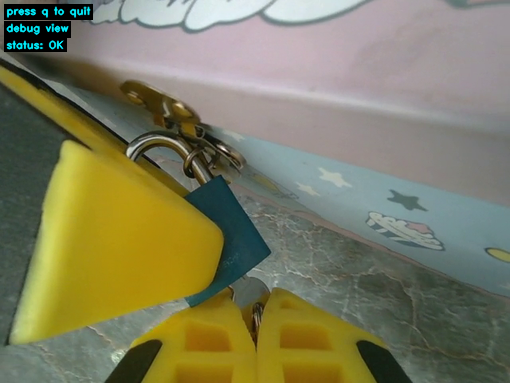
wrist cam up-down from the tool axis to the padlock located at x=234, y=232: Up: 30 millimetres.
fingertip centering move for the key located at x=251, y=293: Left: 2 millimetres and up: 9 millimetres.
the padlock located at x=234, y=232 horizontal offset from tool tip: Left: 6 millimetres.
